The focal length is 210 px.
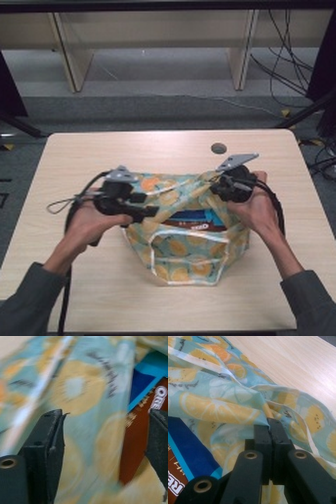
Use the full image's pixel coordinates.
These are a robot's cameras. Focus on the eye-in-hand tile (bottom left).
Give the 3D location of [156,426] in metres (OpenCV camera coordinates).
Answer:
(0.032, 0.003, 0.093)

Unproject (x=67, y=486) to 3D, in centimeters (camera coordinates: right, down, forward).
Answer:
(-1.2, 5.0, 16.3)

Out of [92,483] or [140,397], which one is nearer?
[92,483]

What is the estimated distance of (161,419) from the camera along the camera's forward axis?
0.091 m

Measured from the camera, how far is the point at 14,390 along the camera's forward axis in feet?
0.690

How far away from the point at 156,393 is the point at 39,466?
17.8 cm

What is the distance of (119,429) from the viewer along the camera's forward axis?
161 mm

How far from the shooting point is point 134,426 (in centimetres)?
20.4

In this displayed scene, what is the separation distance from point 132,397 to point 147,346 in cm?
6.0

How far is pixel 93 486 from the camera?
16.4 cm

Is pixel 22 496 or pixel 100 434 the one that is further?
pixel 100 434

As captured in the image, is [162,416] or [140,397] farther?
[140,397]

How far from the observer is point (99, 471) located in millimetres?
164

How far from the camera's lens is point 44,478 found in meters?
0.074

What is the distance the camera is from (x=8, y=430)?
18.7 centimetres

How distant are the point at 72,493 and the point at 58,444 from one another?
0.088 metres

